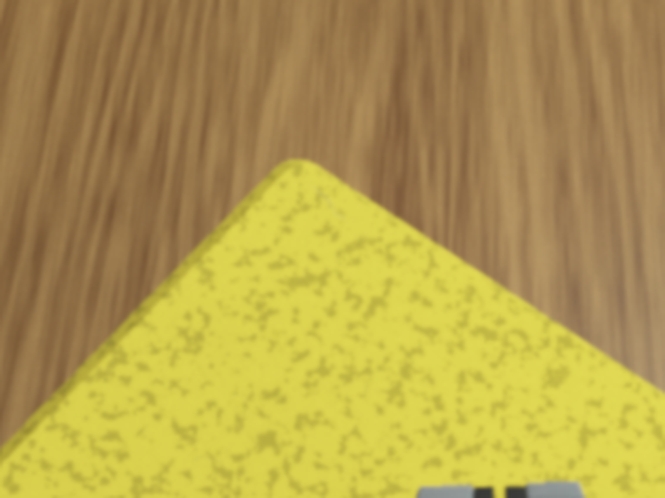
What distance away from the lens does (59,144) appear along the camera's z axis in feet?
0.728

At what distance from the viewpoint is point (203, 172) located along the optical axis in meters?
0.222

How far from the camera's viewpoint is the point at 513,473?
0.161 metres

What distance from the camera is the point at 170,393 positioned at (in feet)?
0.534

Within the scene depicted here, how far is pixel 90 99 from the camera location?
8.91 inches
